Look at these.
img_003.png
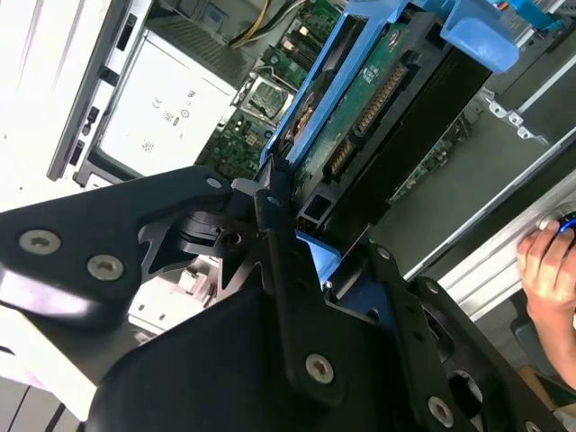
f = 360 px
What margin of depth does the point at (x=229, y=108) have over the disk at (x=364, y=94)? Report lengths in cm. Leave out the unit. 31.4
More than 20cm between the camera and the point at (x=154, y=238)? nope
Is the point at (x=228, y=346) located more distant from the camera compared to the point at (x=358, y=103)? nope
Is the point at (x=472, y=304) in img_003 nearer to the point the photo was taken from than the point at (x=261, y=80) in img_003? nope
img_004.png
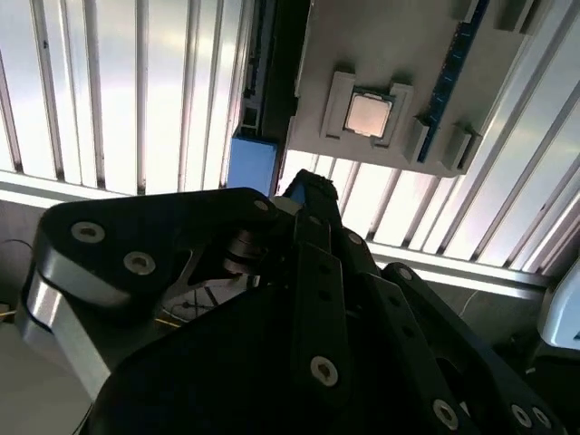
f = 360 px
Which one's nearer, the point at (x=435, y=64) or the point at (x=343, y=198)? point at (x=435, y=64)
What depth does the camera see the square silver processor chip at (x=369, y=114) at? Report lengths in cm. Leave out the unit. 29.5
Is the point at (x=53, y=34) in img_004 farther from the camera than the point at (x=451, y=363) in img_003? yep
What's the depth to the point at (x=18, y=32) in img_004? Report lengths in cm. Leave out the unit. 28.7
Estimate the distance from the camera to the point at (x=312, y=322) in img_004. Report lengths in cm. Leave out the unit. 7.4
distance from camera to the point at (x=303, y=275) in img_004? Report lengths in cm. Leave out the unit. 8.6
